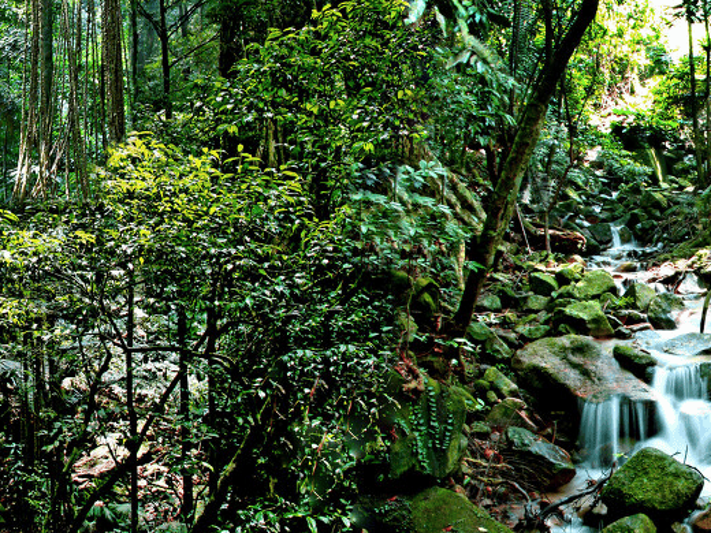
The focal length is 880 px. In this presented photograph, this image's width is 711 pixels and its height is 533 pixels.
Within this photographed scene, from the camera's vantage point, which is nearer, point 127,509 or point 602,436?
point 127,509

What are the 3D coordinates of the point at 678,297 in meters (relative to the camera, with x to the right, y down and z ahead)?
(3.43, 0.33, 9.61)

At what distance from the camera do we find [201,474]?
388 cm

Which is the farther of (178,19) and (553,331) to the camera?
(178,19)

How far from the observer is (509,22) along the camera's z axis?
8.42 metres

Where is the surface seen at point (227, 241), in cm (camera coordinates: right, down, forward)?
(-53, -10, 361)

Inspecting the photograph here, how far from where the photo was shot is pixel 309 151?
5033 millimetres

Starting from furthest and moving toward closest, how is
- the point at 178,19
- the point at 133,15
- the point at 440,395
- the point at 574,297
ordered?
the point at 178,19 → the point at 133,15 → the point at 574,297 → the point at 440,395

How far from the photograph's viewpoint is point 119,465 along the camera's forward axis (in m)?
3.57

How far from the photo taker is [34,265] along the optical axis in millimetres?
3677

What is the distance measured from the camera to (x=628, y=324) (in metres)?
8.97

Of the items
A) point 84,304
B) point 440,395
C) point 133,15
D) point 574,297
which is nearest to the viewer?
point 84,304

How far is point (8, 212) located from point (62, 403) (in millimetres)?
949

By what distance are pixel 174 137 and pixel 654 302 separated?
583 cm

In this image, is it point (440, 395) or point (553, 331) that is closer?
point (440, 395)

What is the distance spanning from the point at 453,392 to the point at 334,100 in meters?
2.19

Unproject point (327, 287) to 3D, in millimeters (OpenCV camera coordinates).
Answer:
(-150, 110, 4560)

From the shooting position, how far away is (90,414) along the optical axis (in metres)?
3.62

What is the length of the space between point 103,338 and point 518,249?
25.7ft

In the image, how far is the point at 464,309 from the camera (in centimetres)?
617

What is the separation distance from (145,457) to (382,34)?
2689 mm

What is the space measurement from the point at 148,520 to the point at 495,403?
3439 millimetres

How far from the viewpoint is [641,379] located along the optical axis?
7866 mm
